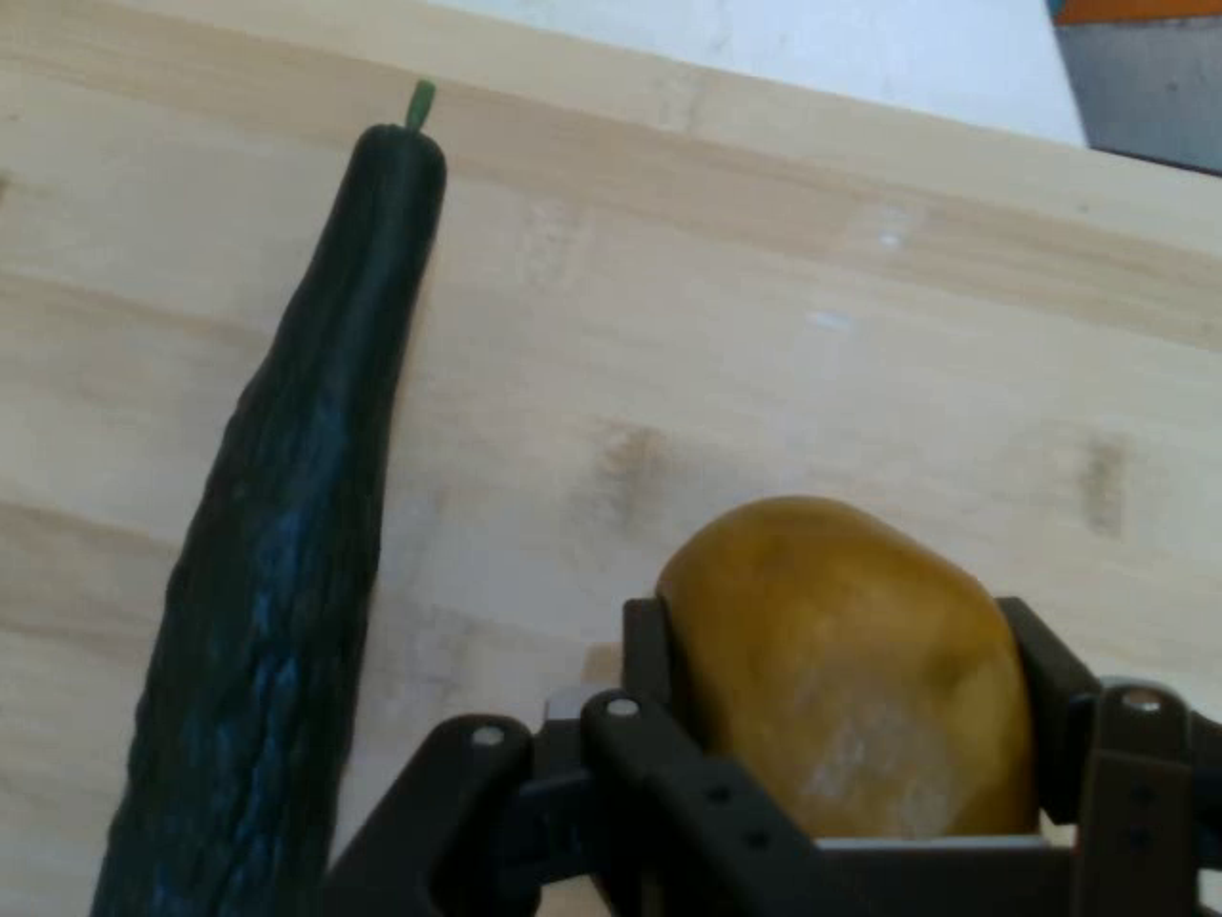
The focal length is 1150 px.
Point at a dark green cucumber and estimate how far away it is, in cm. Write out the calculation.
Position in the image: (268, 572)
Endpoints: (197, 509), (379, 550)
Size in the image = sqrt((379 - 197)^2 + (550 - 509)^2) = 187 px
Physical size ≈ 3.2 cm
Depth = focal length * physical size / size in the image = 1150 * 3.2 / 187 = 19.7 cm
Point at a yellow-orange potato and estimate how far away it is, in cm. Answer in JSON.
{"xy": [848, 671], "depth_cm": 14.8}
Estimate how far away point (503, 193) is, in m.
0.258
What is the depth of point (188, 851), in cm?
17.6
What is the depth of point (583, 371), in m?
0.244
